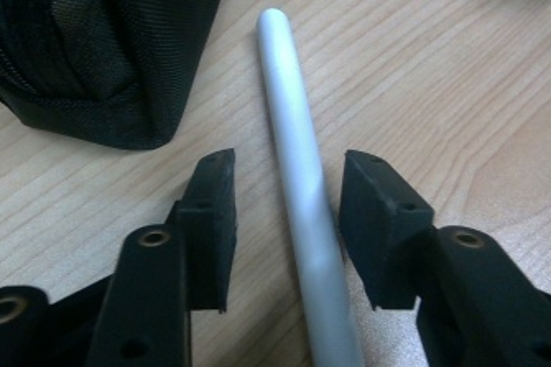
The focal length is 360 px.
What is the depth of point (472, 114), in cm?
12.6
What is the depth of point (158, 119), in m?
0.105
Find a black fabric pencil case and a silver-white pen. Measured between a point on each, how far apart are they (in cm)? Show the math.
Black fabric pencil case: pixel (73, 46), depth ≈ 7.5 cm
Silver-white pen: pixel (301, 186), depth ≈ 9.2 cm
Offset across the image ≈ 5.8 cm
Depth offset = 9.2 - 7.5 = 1.7 cm
Straight-line distance = √(offset across the image² + depth offset²) = √(5.8² + 1.7²) = 6.0 cm
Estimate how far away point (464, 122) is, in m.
0.125
